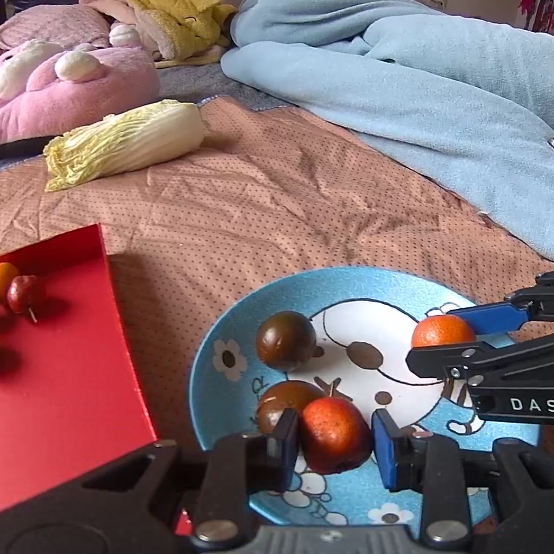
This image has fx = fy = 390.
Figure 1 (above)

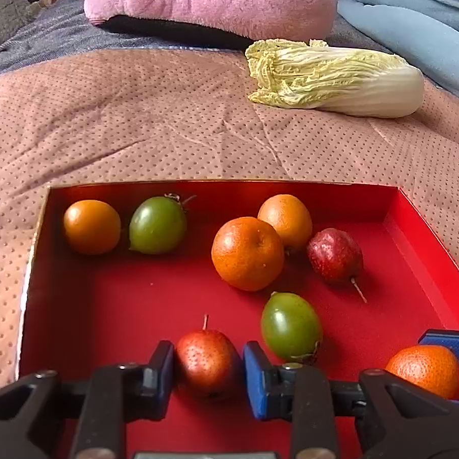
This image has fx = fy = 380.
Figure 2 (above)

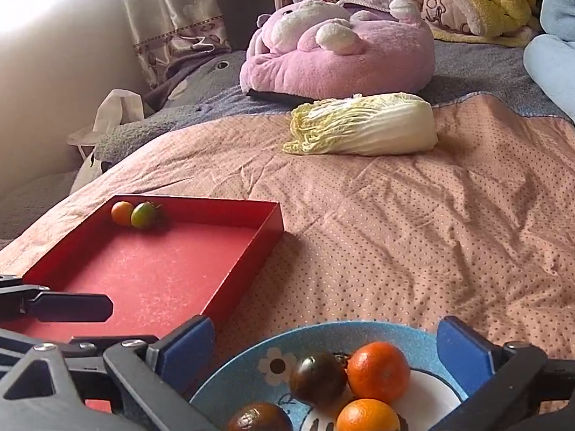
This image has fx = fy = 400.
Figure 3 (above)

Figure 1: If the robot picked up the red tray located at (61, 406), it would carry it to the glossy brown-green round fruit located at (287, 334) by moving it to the right in the frame.
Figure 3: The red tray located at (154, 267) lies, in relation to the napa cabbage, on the left side of it in the image.
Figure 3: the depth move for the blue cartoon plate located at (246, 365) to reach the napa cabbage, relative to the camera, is farther
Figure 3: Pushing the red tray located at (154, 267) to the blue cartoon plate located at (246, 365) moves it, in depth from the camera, closer
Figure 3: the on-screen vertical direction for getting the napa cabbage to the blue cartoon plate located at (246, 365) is down
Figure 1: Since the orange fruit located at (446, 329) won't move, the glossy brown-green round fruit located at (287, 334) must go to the right in the image to meet it.
